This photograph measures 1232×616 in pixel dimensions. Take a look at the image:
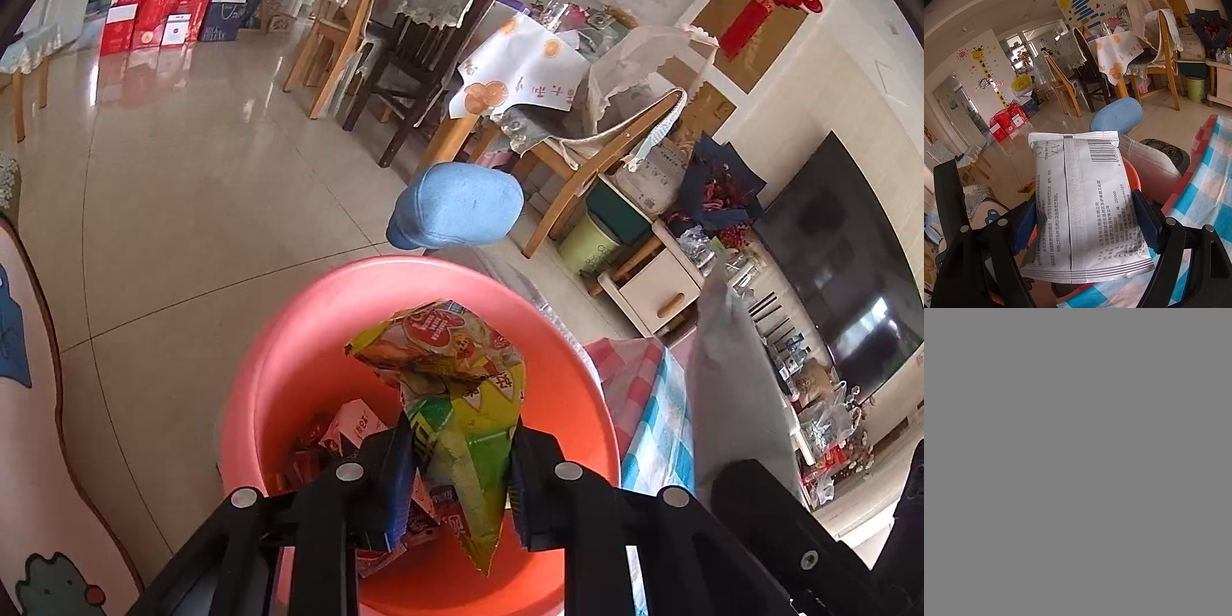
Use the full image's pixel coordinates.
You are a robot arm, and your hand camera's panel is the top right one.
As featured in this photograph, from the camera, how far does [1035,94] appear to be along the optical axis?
9.667ft

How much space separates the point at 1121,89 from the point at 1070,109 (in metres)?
1.034

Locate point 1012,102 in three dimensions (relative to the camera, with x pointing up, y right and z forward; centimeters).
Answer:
(108.5, -141.0, 272.0)

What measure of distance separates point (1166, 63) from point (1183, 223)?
1.178 m

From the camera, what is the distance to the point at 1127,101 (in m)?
0.516

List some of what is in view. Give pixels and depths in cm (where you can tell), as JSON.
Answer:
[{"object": "white wipes packet", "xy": [1084, 201], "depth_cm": 10.1}, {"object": "checked worktop", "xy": [1231, 201]}]

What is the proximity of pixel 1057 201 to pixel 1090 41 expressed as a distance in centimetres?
124.9

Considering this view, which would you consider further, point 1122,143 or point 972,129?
point 972,129

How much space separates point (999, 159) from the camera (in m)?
1.917

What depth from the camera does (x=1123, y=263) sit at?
74mm

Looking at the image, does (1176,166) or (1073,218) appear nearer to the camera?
(1073,218)

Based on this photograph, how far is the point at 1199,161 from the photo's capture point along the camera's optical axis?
0.208m

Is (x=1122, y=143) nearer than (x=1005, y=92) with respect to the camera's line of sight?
Yes

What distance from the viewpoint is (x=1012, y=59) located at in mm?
2951

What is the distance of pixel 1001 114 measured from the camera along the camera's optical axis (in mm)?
2414

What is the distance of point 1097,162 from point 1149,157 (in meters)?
0.199

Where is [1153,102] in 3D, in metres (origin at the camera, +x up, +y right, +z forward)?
(0.546, 0.778, 1.296)

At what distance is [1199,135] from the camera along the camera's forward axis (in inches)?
14.88
